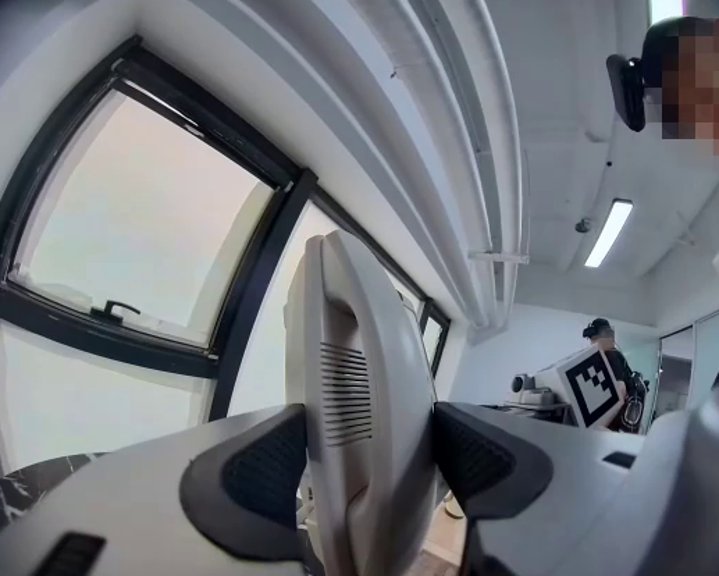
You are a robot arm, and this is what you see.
Q1. Is pixel <462, 196> nearer the camera than pixel <242, 384>, or is it the reverse? Reply in plain English.
A1. It looks like pixel <242, 384> is nearer.

Q2. Is pixel <185, 354> nearer than 30 centimetres to the camera or not? True or false?
A2. False

Q3. From the camera, how far is pixel <559, 265> in centimetres? Reply in plain English.
A3. Roughly 278.7 centimetres from the viewpoint.

